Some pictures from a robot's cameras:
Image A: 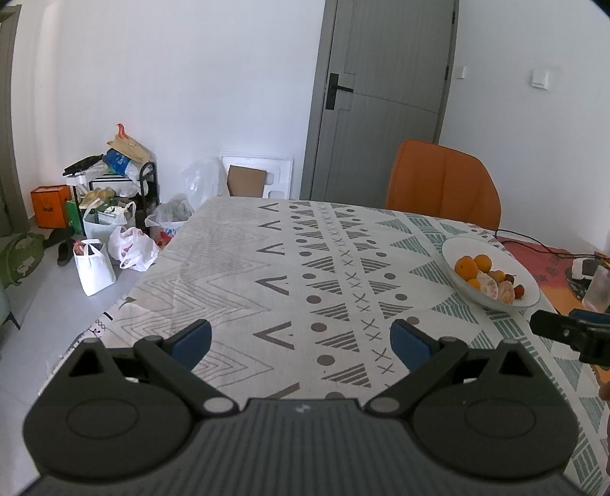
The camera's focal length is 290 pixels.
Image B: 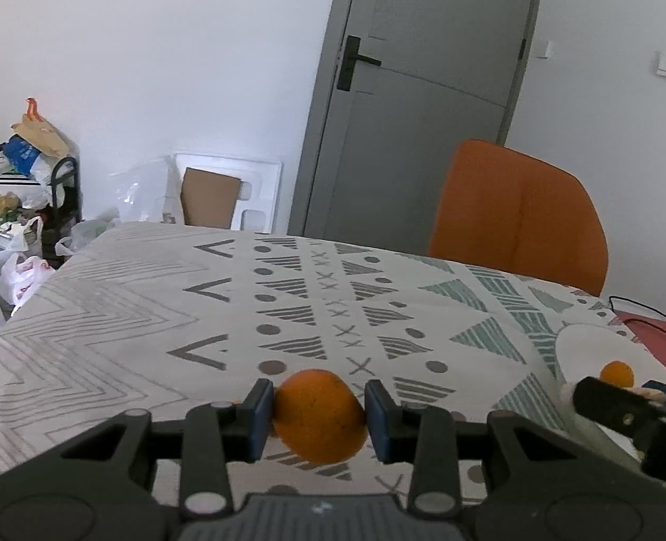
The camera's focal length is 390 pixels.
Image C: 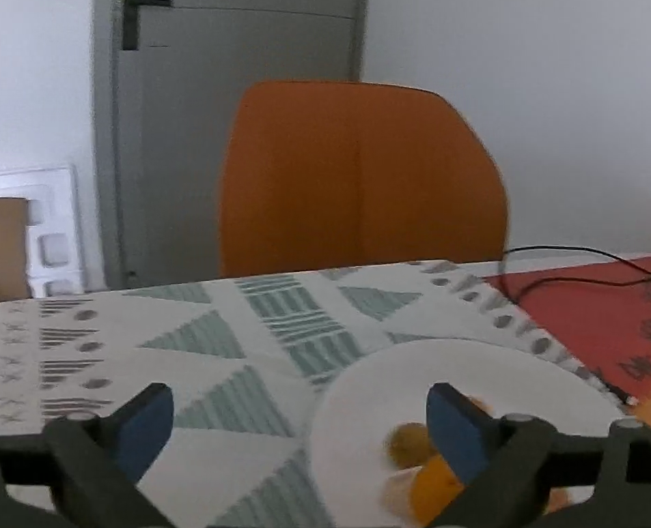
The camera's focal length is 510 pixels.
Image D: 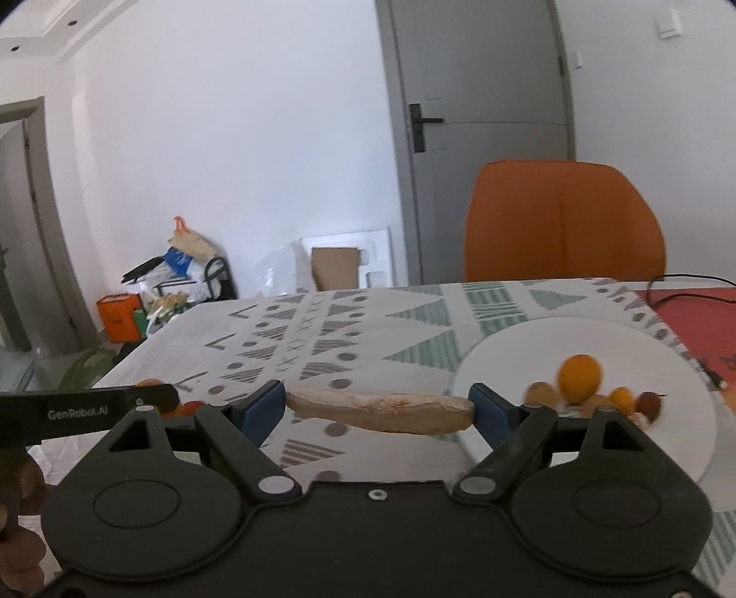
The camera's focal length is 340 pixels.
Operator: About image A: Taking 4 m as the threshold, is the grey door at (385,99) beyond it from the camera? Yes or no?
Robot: No
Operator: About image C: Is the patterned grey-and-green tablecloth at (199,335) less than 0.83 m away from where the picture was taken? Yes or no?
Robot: Yes
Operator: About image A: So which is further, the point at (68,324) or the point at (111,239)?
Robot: point at (111,239)
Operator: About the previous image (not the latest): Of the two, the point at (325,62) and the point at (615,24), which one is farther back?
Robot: point at (325,62)
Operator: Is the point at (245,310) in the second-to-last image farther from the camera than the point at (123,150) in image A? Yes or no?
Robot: No
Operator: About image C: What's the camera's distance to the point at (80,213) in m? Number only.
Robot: 1.49
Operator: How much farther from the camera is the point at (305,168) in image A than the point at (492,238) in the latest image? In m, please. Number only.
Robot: 1.14
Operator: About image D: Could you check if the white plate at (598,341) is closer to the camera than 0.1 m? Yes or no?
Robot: No
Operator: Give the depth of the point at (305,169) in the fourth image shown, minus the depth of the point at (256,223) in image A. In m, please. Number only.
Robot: 1.06
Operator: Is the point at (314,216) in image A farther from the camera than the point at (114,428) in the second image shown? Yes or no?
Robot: Yes
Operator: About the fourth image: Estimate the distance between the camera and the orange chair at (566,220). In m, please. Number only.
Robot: 0.65
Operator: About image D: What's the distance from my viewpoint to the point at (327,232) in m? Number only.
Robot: 1.70
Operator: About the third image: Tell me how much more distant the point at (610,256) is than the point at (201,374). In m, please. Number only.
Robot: 0.31
